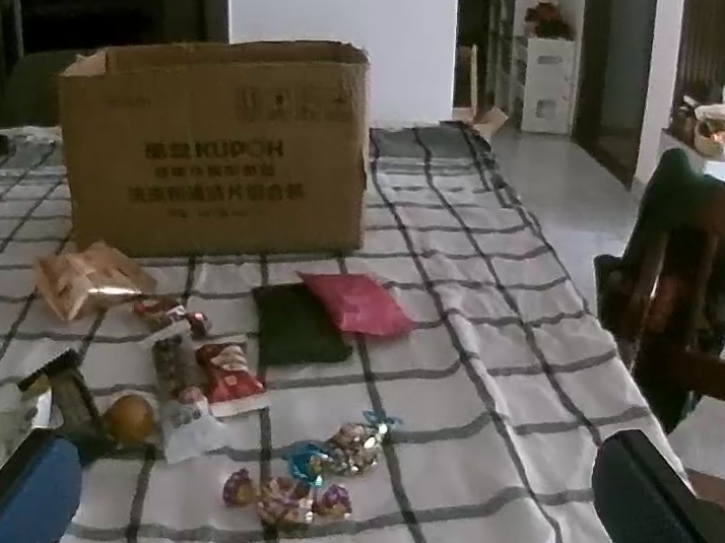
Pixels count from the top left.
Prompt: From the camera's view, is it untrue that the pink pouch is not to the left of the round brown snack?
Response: No

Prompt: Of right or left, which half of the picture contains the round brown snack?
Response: Left

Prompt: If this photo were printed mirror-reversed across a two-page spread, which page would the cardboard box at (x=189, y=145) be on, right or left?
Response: Right

